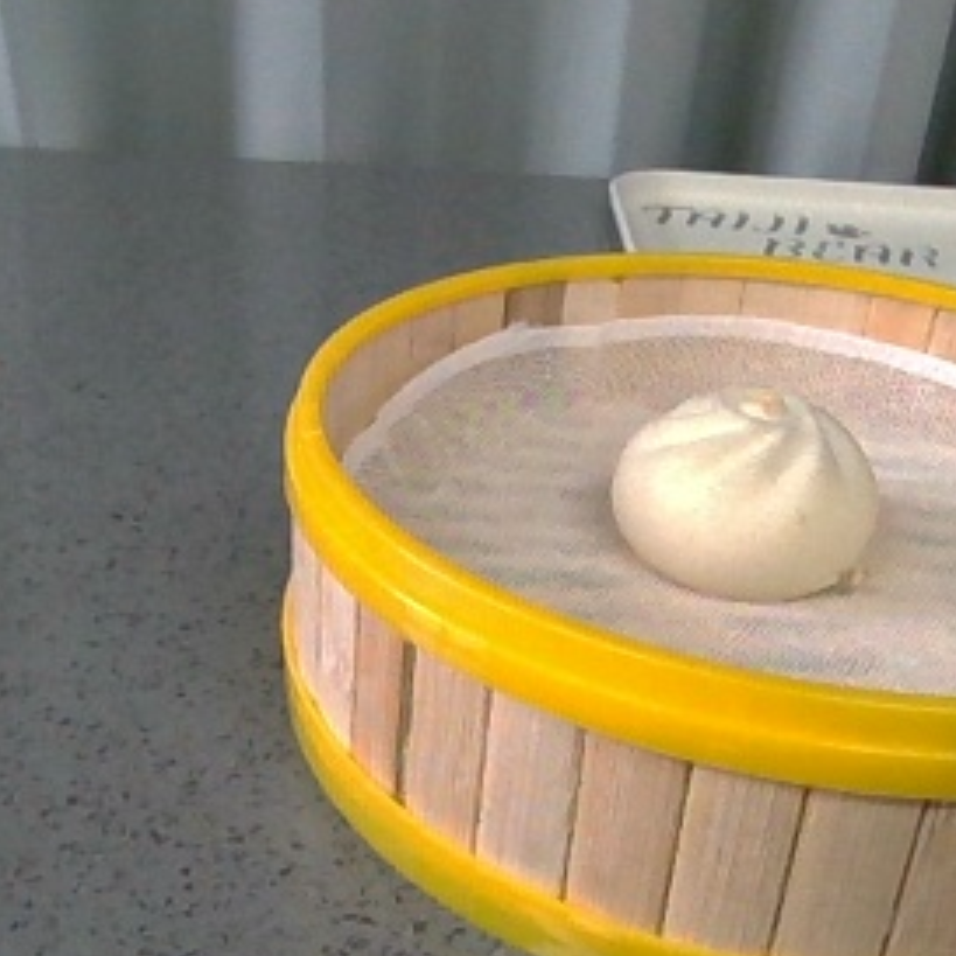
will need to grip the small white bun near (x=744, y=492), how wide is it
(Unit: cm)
roughly 5.6 centimetres

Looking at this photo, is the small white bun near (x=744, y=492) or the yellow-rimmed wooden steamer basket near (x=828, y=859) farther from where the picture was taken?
the small white bun

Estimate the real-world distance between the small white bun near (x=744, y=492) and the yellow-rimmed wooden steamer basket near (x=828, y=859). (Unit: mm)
roughly 98 millimetres

